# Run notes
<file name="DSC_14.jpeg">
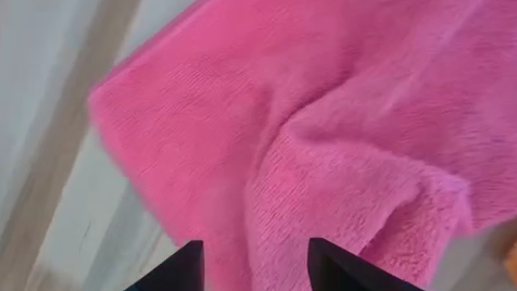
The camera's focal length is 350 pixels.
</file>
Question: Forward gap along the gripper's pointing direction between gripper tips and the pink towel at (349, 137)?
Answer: 11.4 cm.

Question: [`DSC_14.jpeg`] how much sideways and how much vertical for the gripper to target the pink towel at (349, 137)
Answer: 6.6 cm to the right / 1.5 cm up.

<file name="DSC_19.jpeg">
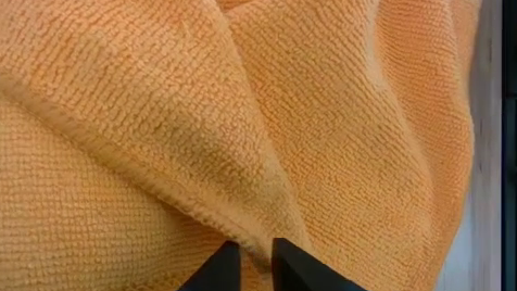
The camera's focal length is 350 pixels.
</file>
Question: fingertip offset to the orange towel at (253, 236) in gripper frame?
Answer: 0.0 cm to the left / 0.7 cm up / 0.0 cm back.

